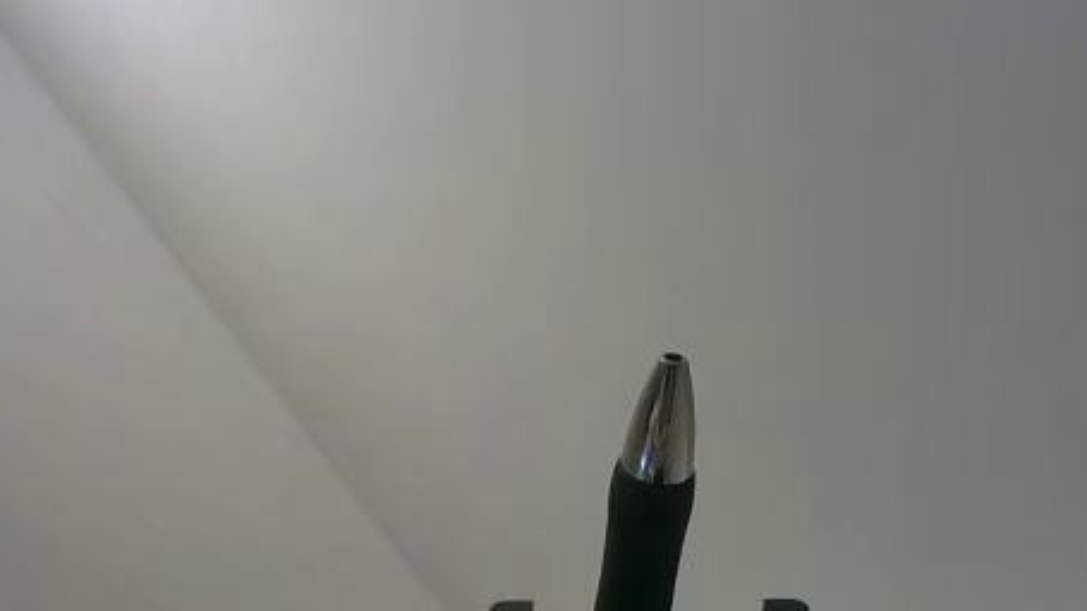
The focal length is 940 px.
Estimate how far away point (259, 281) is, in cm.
80.9
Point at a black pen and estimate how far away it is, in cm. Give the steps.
Location: (657, 468)
Opposite edges: (599, 588), (672, 598)
Span in pixels = sqrt((672 - 599)^2 + (598 - 588)^2) = 74 px
Real span ≈ 1.1 cm
Distance = focal length * real span / span in pixels = 940 * 1.1 / 74 = 14.0 cm
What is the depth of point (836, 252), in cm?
35.9
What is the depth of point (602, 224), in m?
0.448
